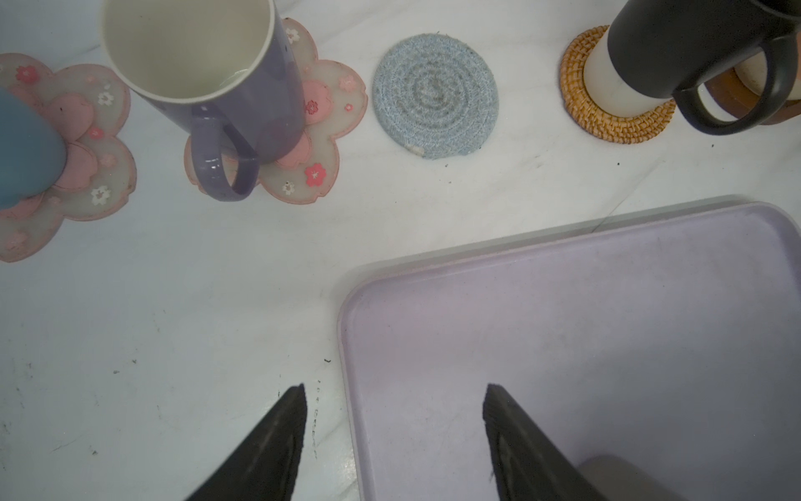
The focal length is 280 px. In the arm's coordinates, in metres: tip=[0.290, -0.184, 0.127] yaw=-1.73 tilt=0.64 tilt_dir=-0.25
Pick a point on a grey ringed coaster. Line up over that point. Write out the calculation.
Grey ringed coaster: at (435, 95)
Where the gripper would land: (385, 344)
Offset right in the picture ≈ 0.041 m
Offset up in the picture ≈ 0.189 m
Picture right, in the arm's axes = (cos(yaw), sin(yaw)) = (cos(-1.73), sin(-1.73)) = (-0.159, -0.987)
Picture up, in the arm's axes = (-sin(yaw), cos(yaw)) = (0.987, -0.159)
Move = offset right × picture right + offset up × picture up = 0.041 × (-0.159, -0.987) + 0.189 × (0.987, -0.159) = (0.180, -0.071) m
Goal = tip + move = (0.290, -0.184) + (0.180, -0.071) = (0.470, -0.255) m
Distance to move = √(0.180² + (-0.071)²) = 0.193 m
Already lined up (within 0.02 m)? 0.193 ≥ 0.02, so no
